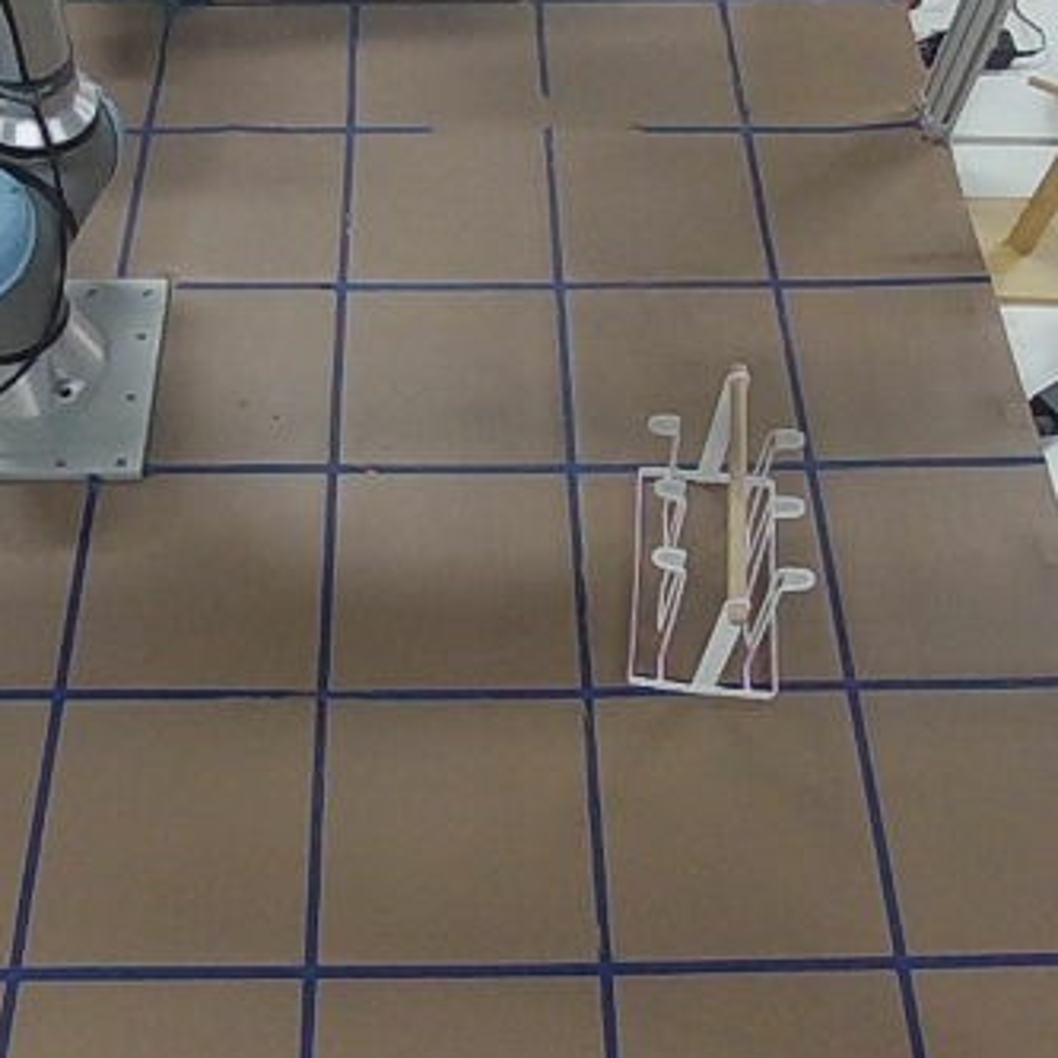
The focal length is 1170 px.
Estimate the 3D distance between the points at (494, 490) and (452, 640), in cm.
16.8
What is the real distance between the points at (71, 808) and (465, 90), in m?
0.963
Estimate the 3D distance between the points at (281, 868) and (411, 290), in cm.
63.9
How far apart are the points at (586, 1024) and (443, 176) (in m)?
0.932
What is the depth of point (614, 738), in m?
1.041
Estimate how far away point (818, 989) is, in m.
0.935
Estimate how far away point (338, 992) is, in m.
0.937
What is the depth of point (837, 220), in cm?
134.4
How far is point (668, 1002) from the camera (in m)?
0.932
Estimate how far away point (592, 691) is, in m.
1.062
